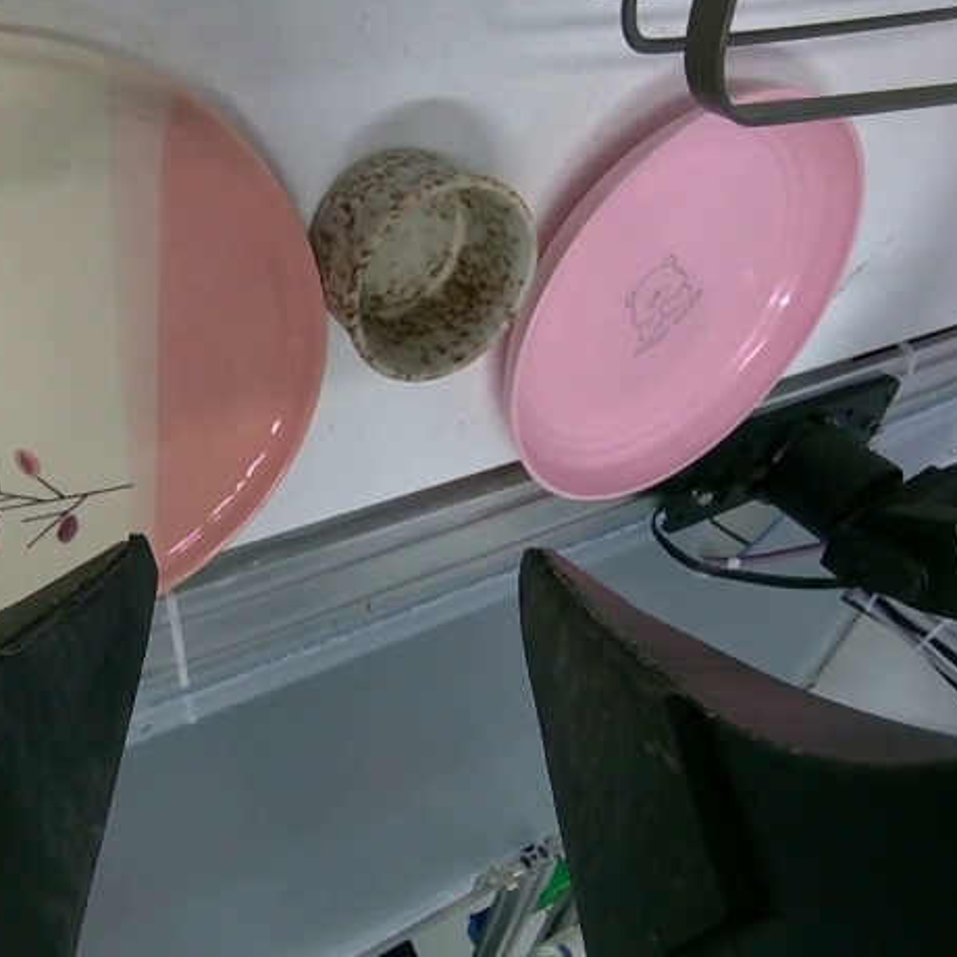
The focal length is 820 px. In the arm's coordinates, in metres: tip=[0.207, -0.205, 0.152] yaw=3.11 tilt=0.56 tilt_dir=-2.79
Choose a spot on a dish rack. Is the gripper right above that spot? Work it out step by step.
Dish rack: pixel (710, 50)
Spot straight below the gripper: (119, 266)
Offset right in the image ≈ 0.106 m
Offset up in the image ≈ 0.068 m
Image right, in the arm's axes = (cos(yaw), sin(yaw)) = (cos(3.11), sin(3.11)) = (-1.000, 0.032)
Image up, in the arm's axes = (-sin(yaw), cos(yaw)) = (-0.032, -1.000)
Move = offset right × image right + offset up × image up = 0.106 × (-1.000, 0.032) + 0.068 × (-0.032, -1.000) = (-0.108, -0.065) m
Goal = tip + move = (0.207, -0.205) + (-0.108, -0.065) = (0.099, -0.270) m
Length of the move = √((-0.108)² + (-0.065)²) = 0.126 m
Lined up (within 0.02 m)? 0.126 ≥ 0.02, so no
